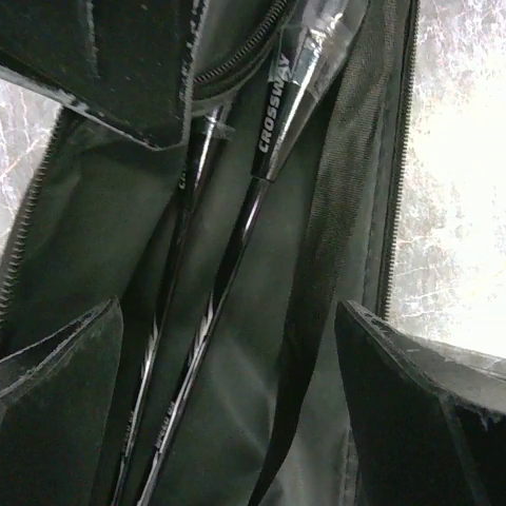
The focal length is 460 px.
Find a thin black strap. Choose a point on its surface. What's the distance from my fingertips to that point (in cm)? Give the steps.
Where the fingertips would meet: pixel (228, 311), depth ≈ 14.9 cm
Thin black strap: pixel (350, 142), depth ≈ 19.2 cm
Ahead = object depth - fingertip depth = 19.2 - 14.9 = 4.3 cm
Right of the fingertips ≈ 5.1 cm
Down from the fingertips ≈ -6.6 cm
Distance = √(ahead² + right² + down²) = √(4.3² + 5.1² + (-6.6)²) = 9.4 cm
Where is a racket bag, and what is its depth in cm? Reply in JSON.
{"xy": [331, 422], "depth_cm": 20.7}
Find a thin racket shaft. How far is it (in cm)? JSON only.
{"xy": [200, 173], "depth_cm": 19.8}
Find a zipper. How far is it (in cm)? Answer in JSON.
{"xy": [409, 55], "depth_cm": 19.3}
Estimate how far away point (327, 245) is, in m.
0.201
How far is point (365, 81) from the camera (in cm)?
18.7
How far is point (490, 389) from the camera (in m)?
0.079
